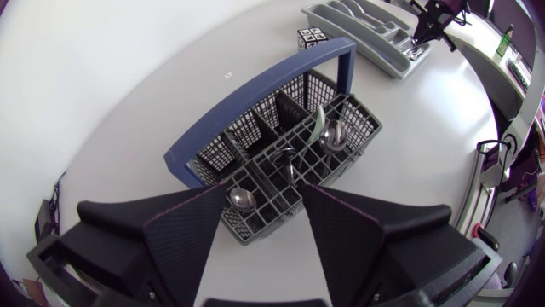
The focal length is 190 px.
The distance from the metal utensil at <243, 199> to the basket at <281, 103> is 0.161 meters.
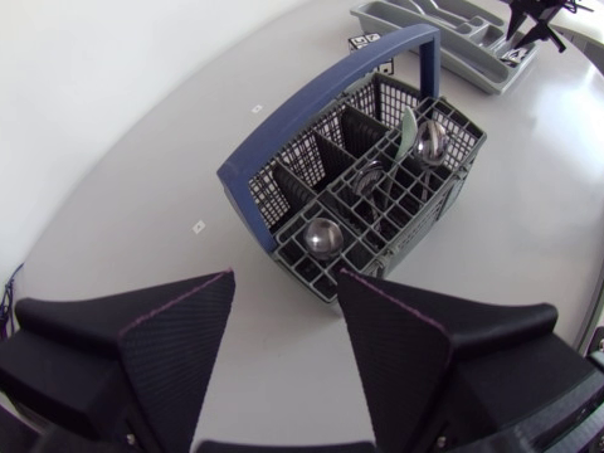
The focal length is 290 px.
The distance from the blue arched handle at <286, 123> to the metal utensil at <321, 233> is 0.090 meters.
